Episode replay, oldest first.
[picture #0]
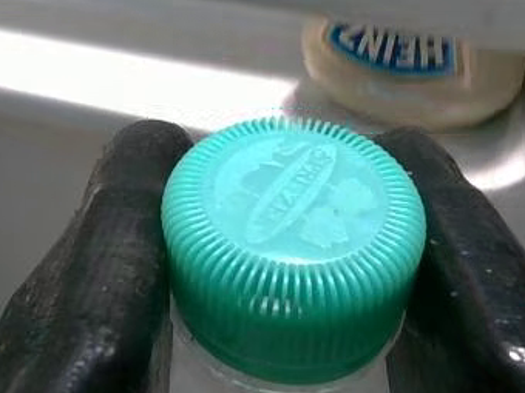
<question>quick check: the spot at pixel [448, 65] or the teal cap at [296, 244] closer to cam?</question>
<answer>teal cap at [296, 244]</answer>
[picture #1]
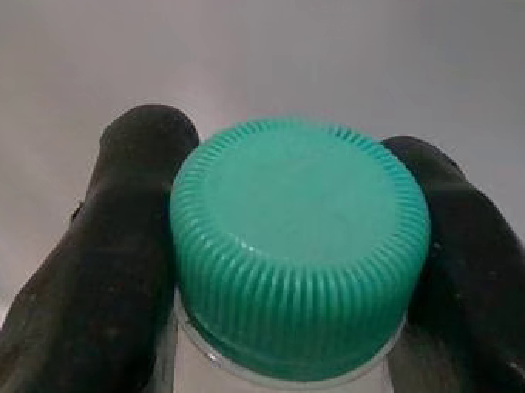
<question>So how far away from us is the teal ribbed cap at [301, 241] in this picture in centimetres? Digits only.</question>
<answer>6.7</answer>
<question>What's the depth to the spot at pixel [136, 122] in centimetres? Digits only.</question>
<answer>8.5</answer>
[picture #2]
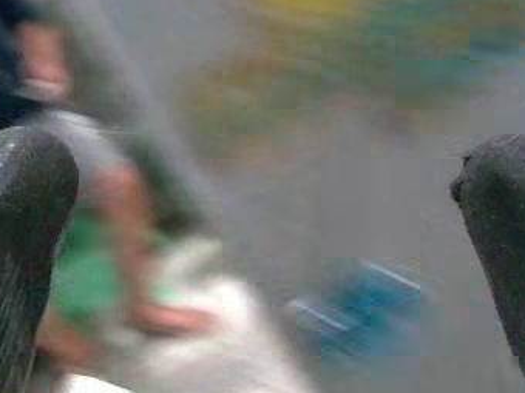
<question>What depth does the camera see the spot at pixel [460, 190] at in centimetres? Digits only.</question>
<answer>10.4</answer>
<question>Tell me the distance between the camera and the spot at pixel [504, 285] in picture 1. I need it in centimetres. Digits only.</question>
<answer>6.5</answer>
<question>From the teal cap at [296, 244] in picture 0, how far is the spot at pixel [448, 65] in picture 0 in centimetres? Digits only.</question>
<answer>10.2</answer>
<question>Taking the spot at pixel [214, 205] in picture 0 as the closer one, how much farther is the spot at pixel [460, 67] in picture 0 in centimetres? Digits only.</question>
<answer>8.0</answer>
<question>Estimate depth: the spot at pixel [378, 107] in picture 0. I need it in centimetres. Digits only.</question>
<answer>16.5</answer>
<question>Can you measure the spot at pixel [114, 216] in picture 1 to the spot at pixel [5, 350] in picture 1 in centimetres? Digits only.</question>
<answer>1.7</answer>
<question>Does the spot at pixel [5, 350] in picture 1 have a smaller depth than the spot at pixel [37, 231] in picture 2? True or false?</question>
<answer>True.</answer>
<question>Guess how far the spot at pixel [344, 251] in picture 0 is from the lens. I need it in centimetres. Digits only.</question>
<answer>6.7</answer>
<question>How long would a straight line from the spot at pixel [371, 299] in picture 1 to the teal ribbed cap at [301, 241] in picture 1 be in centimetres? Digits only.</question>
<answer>0.9</answer>
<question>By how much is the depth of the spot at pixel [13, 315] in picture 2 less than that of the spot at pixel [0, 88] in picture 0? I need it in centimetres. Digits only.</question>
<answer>10.8</answer>
